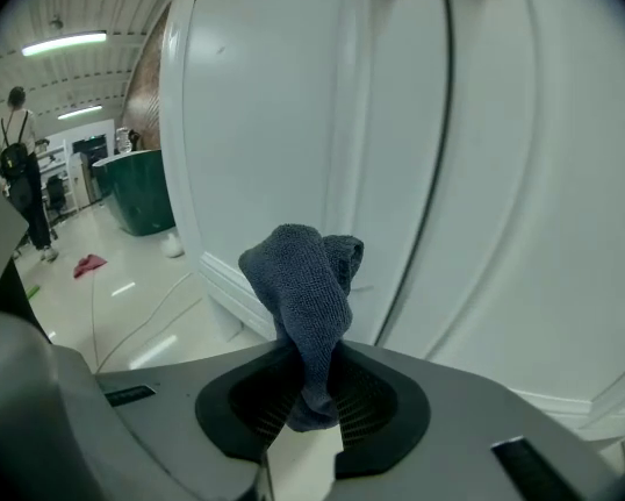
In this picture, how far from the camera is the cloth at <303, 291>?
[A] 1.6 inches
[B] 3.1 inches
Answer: [B] 3.1 inches
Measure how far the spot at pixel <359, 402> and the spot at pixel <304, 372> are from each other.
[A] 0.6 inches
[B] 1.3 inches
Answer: [B] 1.3 inches
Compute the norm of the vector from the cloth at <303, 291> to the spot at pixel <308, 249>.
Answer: 0.8 inches
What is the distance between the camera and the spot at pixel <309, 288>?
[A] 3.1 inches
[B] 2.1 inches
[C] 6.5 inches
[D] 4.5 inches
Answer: [A] 3.1 inches
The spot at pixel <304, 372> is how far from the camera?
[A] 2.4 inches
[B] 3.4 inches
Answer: [B] 3.4 inches
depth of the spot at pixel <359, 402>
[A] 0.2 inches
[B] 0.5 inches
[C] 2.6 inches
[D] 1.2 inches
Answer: [C] 2.6 inches
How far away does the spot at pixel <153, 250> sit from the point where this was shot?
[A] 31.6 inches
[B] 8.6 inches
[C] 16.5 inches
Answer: [A] 31.6 inches
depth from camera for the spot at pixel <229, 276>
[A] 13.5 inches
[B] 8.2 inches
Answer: [B] 8.2 inches
